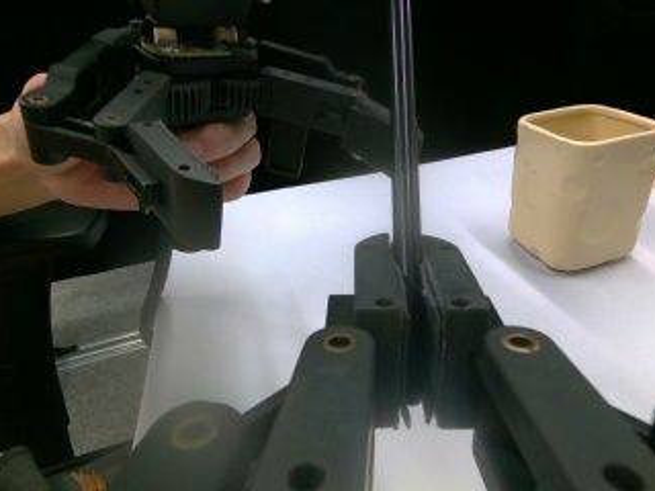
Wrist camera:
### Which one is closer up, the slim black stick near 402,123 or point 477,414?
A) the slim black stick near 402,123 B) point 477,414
B

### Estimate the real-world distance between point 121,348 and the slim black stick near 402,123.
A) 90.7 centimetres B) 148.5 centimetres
B

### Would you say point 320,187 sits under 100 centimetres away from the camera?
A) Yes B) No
A

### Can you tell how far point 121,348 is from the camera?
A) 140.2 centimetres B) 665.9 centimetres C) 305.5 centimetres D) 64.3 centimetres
A

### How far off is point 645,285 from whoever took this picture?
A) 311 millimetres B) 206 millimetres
A

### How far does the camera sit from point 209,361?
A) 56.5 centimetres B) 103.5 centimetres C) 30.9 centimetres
C

